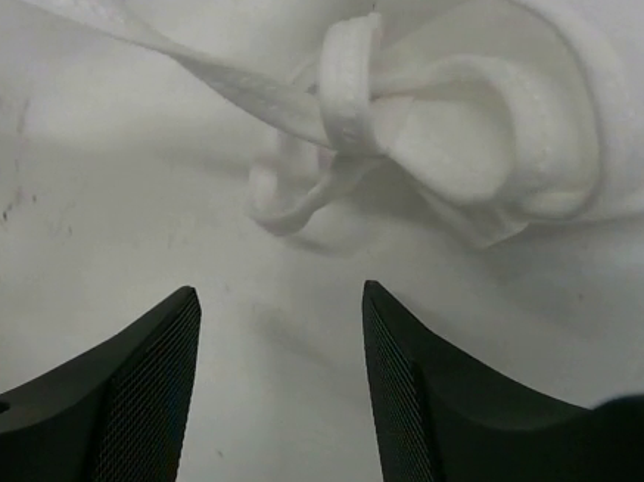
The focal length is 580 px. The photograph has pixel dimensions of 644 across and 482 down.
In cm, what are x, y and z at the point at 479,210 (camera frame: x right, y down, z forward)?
(4.0, -0.8, 14.9)

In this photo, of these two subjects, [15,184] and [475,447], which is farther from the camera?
[15,184]

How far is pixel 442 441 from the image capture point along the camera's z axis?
67 millimetres

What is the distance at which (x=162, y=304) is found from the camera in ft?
0.43

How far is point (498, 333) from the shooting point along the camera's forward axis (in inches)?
6.06

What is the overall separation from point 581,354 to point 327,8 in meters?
0.12

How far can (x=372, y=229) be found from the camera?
0.565ft

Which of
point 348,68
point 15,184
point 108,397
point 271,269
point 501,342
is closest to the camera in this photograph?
point 108,397

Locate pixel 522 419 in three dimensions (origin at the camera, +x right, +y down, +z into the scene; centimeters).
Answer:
(2.3, 2.0, 6.7)

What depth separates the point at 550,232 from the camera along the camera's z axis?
0.15 metres

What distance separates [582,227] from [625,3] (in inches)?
2.08

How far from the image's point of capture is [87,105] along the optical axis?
0.790 feet

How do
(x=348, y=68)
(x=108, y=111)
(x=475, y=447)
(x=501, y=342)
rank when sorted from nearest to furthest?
1. (x=475, y=447)
2. (x=348, y=68)
3. (x=501, y=342)
4. (x=108, y=111)

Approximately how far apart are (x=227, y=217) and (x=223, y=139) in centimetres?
2.7

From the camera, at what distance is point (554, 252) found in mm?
146

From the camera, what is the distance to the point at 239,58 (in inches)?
7.72

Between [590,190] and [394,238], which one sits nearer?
[590,190]

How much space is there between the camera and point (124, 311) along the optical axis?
23.2 centimetres

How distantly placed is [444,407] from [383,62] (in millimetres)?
117

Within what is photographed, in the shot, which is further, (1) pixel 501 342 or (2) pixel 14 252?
(2) pixel 14 252

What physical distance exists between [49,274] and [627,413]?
0.871ft

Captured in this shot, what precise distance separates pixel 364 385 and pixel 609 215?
0.08 metres

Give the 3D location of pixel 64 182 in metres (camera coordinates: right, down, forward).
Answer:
(-0.114, -0.026, 0.251)
